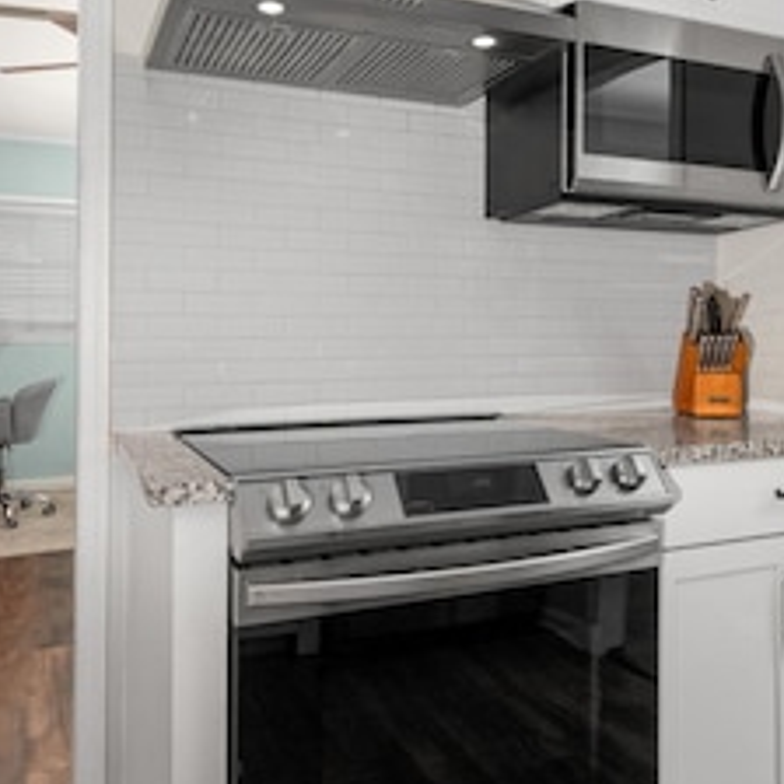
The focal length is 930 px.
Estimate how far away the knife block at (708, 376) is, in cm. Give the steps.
Opposite edges: (712, 334), (712, 420)
Actual size ≈ 22.4 cm
Size in the image = 420 − 334 = 86 px
Distance from the camera = focal length × actual size / size in the image = 930 × 22.4 / 86 = 242.2 cm
